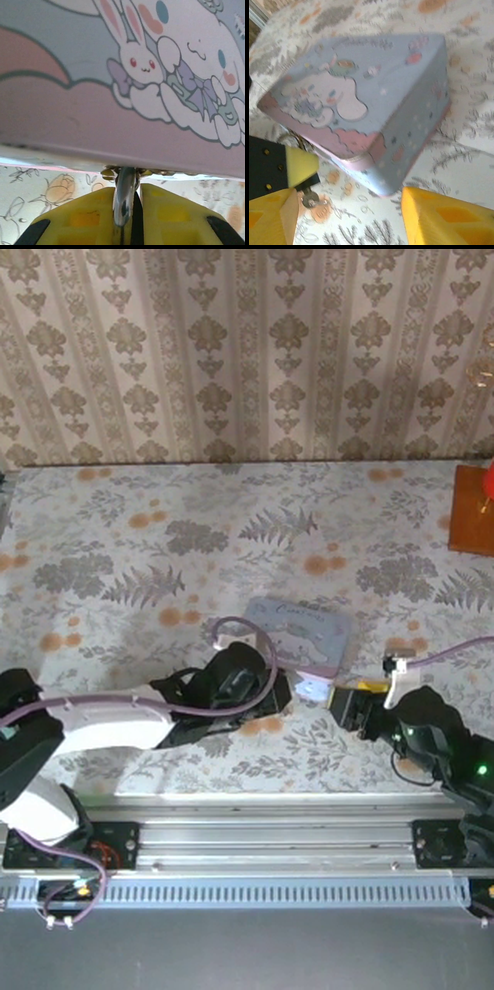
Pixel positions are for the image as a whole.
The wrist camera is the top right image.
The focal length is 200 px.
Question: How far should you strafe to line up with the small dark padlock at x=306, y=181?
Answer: Taken left-right from the claw, the small dark padlock at x=306, y=181 is located 38 mm to the left.

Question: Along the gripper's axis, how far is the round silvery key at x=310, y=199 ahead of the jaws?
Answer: The round silvery key at x=310, y=199 lies ahead of the gripper tips, along the gripper axis, by 71 mm.

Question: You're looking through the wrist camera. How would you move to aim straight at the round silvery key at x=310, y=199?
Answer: Before approaching the round silvery key at x=310, y=199, the arm must first move 36 mm to the left and 75 mm down.

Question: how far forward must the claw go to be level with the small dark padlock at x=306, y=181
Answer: In the pointing direction, the distance still to close between the jaws and the small dark padlock at x=306, y=181 is 76 mm.

